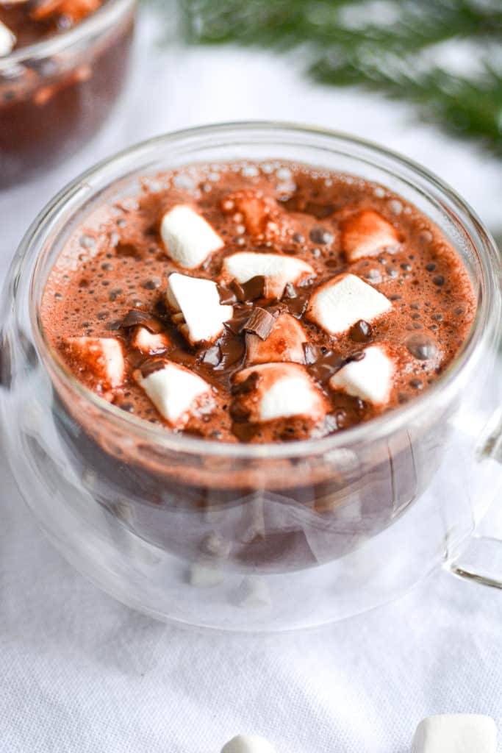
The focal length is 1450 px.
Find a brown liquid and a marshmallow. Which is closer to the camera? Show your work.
Brown liquid: pixel (301, 234), depth: about 28.8 cm
Marshmallow: pixel (281, 393), depth: about 24.9 cm
Compare the depths: 24.9 < 28.8
Closer: marshmallow
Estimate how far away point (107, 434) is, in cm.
24.9
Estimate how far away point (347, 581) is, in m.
0.283
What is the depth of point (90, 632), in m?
0.277
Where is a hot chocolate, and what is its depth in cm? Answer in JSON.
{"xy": [259, 302], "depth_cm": 27.2}
